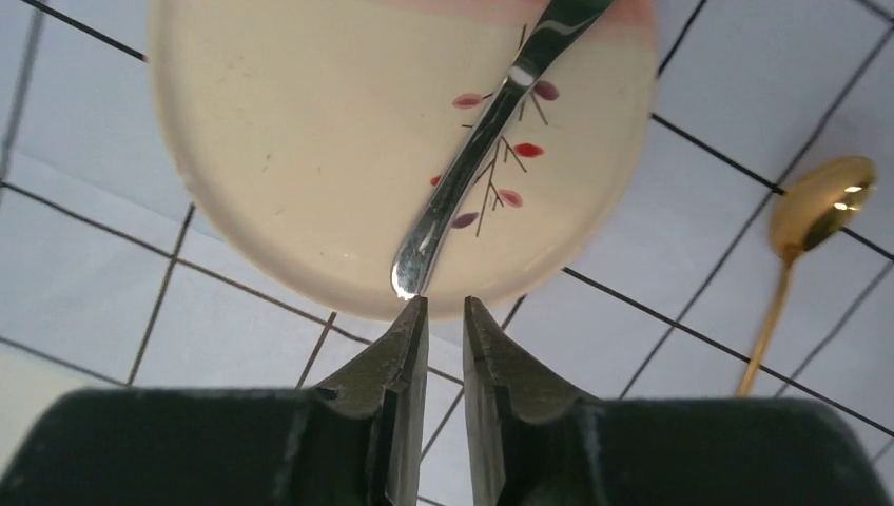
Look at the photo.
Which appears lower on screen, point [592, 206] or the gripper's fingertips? The gripper's fingertips.
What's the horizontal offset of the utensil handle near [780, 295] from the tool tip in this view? 0.175 metres right.
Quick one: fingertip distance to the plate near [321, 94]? 0.110 metres.
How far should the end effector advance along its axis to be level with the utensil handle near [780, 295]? 0.050 metres.
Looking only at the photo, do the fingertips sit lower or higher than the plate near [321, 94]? Lower.
